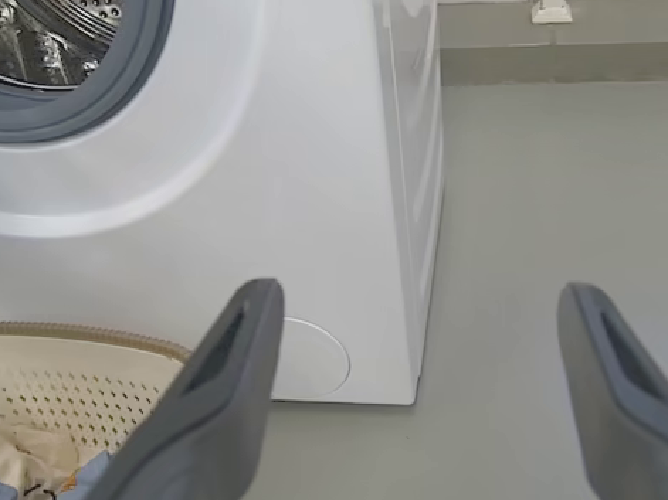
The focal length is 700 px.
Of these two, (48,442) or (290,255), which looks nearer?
(290,255)

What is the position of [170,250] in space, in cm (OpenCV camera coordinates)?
(-12.7, -0.1, 57.1)

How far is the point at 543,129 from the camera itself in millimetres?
1044

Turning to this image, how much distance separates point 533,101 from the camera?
3.669 ft

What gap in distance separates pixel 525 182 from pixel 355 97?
0.539 meters

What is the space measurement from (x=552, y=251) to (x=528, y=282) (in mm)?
65

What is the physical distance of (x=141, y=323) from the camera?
0.631 metres

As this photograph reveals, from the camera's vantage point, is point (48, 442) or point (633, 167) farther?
point (633, 167)

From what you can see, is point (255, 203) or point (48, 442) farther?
point (48, 442)

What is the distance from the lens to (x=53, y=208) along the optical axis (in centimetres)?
58.6

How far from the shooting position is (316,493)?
1.984 feet

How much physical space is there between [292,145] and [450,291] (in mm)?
350

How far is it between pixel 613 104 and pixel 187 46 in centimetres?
82.1

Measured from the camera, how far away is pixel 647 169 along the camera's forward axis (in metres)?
0.914

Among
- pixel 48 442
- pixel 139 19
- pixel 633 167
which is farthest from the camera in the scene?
pixel 633 167

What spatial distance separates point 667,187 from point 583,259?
19.4 centimetres

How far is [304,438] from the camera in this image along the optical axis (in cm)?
65.0

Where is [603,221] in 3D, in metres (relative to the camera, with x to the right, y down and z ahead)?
(0.330, -0.034, 0.838)

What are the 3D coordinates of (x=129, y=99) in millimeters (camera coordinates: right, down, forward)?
(-146, -109, 513)

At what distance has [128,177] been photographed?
1.814 ft

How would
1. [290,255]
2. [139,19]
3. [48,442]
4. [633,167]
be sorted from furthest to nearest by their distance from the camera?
[633,167], [48,442], [290,255], [139,19]

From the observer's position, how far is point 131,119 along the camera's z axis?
520 millimetres

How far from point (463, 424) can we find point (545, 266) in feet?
0.787
